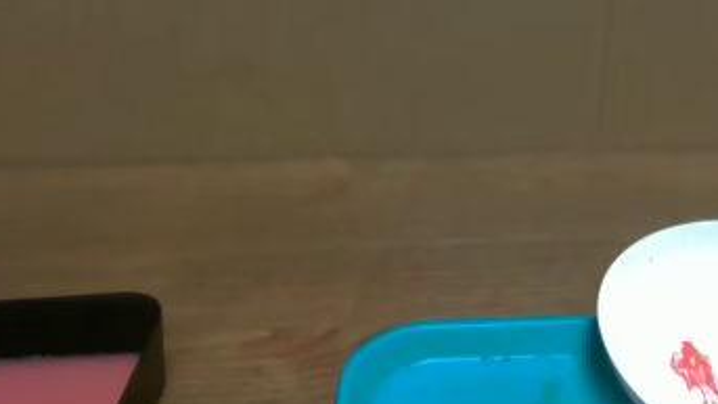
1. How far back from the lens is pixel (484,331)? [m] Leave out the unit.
0.360
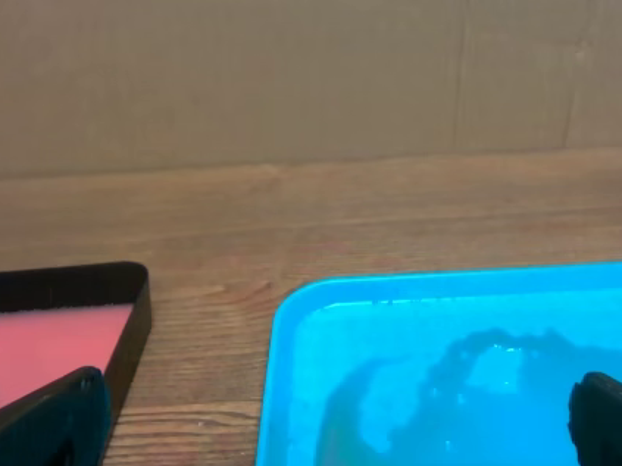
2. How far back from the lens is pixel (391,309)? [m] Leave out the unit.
0.355
